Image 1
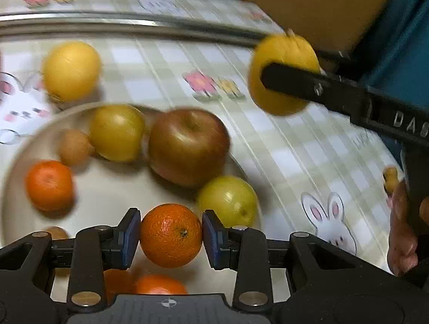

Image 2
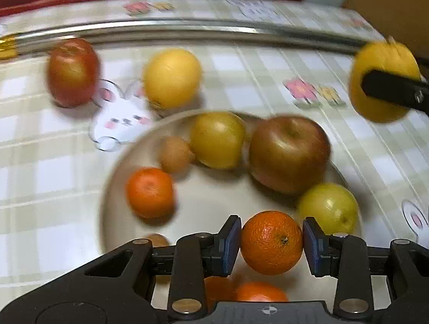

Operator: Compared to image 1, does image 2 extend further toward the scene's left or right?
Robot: left
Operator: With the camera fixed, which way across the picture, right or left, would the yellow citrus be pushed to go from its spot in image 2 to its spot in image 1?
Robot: left
